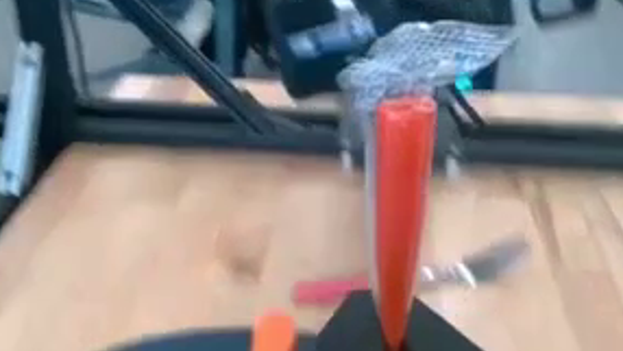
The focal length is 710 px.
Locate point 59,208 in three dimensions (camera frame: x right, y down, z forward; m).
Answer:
(-0.251, 0.033, 0.703)

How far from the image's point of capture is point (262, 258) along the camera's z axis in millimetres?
636

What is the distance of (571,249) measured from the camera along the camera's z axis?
660 millimetres

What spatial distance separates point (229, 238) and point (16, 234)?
20.1 centimetres

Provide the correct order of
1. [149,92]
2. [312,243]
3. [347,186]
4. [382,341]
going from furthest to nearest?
[149,92] > [347,186] > [312,243] > [382,341]

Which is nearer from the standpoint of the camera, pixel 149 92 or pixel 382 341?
pixel 382 341

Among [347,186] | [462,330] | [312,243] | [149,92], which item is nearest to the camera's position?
[462,330]

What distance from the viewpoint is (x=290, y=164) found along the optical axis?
2.633 feet

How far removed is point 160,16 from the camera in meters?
0.794

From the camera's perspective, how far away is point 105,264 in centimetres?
62.3

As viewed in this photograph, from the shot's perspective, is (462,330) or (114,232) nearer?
(462,330)

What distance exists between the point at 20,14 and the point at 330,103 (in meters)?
0.370

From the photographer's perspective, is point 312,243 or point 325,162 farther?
point 325,162

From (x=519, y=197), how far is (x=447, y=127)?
0.127 m

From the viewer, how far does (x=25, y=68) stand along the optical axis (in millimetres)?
750

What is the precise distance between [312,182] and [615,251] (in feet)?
1.023

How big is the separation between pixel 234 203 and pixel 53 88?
0.245 m

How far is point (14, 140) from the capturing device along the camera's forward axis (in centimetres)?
73.2

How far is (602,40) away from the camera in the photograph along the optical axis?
3669mm

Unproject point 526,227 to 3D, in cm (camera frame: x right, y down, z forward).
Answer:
(21.1, 5.2, 69.0)

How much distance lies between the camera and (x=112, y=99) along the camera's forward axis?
90.9cm

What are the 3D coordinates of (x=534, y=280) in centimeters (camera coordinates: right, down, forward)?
(19.6, 9.2, 61.6)

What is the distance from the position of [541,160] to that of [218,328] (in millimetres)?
444
